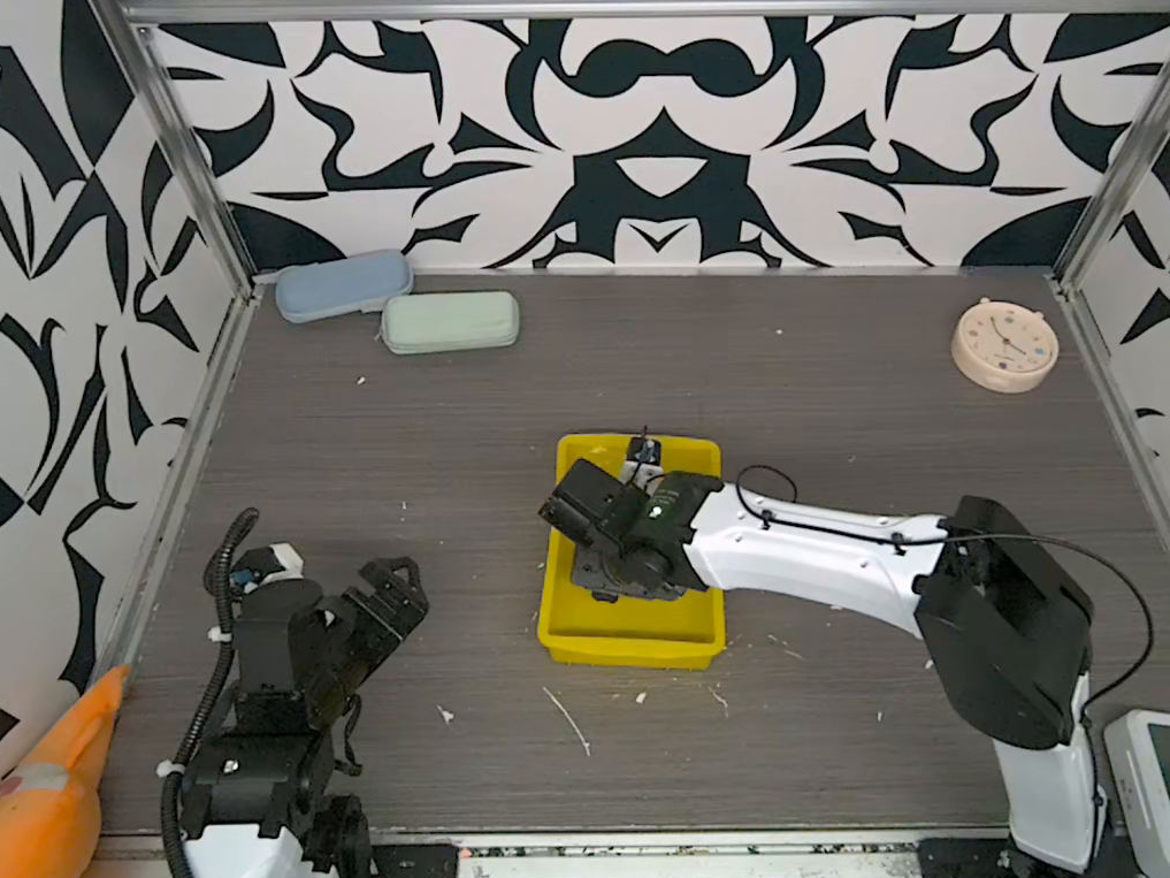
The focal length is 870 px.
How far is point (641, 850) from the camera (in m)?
0.783
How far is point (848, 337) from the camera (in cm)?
116.7
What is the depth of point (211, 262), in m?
1.222
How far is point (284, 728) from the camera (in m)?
0.615
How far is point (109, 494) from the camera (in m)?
0.968
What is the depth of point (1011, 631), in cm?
49.9
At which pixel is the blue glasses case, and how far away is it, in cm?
(325, 288), 119.0 cm
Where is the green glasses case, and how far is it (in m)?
(427, 321), 1.143 m
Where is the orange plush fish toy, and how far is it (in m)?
(15, 856), 0.696 m
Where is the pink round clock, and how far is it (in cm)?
(1000, 346), 112.1 cm
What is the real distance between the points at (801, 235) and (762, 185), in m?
0.113
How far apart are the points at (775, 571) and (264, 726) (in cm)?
37.5
